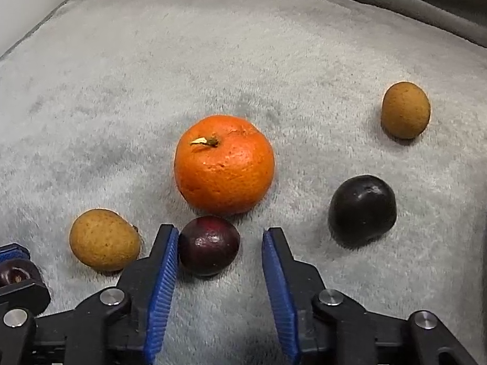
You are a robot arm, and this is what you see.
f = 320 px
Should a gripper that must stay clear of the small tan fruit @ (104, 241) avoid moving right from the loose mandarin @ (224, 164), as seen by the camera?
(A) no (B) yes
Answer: A
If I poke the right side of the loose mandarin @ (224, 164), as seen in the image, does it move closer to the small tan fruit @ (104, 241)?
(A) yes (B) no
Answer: A
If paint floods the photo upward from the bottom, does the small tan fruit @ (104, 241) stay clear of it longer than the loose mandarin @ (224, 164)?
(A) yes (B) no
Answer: B
